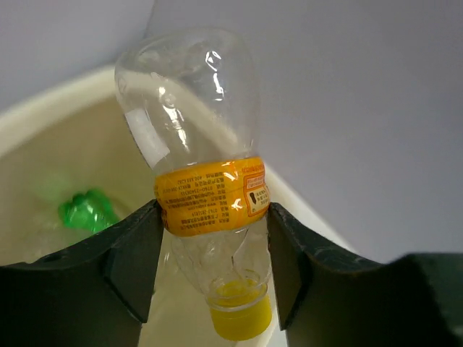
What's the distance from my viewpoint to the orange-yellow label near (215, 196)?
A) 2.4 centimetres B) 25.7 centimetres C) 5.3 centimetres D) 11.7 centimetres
D)

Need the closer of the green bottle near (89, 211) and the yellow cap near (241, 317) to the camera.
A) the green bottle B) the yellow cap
B)

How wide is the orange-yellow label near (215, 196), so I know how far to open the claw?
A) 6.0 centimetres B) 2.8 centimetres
B)

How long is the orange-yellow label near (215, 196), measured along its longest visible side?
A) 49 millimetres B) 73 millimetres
A)

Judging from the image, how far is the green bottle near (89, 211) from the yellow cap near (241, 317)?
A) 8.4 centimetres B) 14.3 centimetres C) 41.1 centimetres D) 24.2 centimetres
D)

